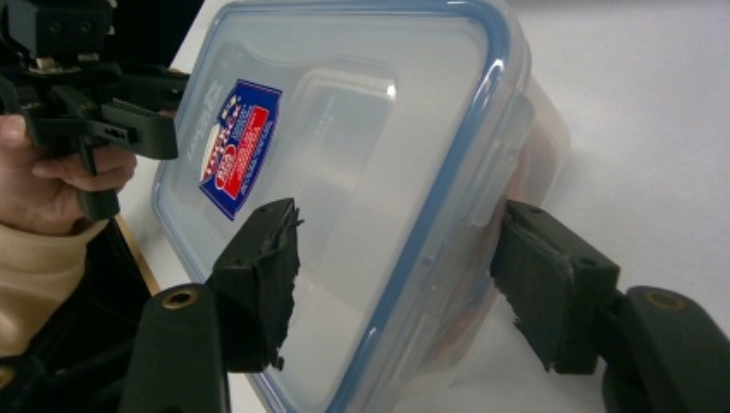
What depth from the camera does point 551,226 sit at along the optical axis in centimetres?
7.9

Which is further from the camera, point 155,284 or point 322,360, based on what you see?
point 155,284

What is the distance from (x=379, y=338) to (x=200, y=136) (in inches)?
5.89

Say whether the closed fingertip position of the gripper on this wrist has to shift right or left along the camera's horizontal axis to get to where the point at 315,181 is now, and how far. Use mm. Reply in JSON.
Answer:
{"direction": "left", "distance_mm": 25}

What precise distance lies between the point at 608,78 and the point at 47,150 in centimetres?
30.8

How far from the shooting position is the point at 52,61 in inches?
8.80

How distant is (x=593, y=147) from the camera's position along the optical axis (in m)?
0.136

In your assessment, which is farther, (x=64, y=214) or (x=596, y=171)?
(x=64, y=214)

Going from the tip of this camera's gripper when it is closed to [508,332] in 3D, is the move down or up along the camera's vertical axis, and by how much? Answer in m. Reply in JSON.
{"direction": "down", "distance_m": 0.039}

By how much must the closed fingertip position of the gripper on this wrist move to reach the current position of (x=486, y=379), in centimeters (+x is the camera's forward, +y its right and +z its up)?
(2.3, 3.5, -5.6)

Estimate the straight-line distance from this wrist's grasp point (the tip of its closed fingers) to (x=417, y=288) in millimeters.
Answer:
26

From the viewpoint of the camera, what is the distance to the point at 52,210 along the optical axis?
10.76 inches

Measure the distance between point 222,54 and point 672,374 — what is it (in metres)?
0.214

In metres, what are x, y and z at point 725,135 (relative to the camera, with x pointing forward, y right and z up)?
(0.113, 0.110, 0.022)

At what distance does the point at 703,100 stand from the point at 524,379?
108 millimetres

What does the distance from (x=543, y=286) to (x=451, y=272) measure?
0.018m

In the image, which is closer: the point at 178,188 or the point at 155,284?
the point at 178,188

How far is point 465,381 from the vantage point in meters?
0.139

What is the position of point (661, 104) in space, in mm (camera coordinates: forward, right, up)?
(126, 101, 35)

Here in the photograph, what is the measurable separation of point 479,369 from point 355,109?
0.103 meters

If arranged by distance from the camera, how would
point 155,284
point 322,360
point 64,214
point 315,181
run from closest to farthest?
point 322,360 < point 315,181 < point 64,214 < point 155,284

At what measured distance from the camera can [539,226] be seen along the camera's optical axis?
0.079m

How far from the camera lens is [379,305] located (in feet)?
0.303

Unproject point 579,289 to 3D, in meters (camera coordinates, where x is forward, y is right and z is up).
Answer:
(0.064, 0.037, -0.015)

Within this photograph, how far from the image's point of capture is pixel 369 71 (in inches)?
4.83

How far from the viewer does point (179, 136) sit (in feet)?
0.683

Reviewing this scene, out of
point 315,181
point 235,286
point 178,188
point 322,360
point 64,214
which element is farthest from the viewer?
point 64,214
